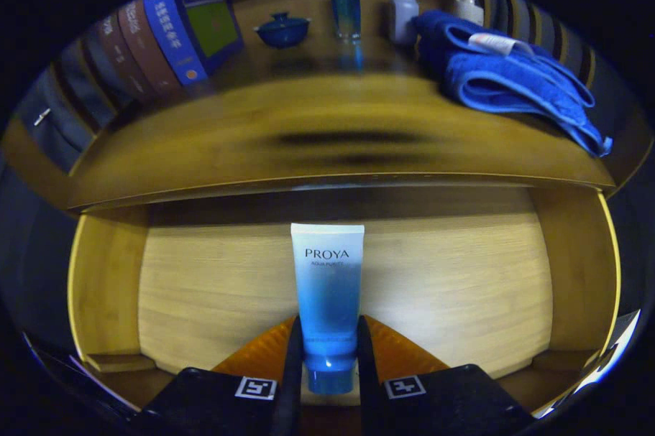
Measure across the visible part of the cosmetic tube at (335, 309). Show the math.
Actual size ≈ 3.2 cm
Endpoints: (299, 308), (360, 310)
Size in pixels = √((360 - 299)² + (310 - 308)²) = 61 px
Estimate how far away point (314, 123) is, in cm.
12.5
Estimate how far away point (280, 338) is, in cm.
10.7
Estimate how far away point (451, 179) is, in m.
0.10
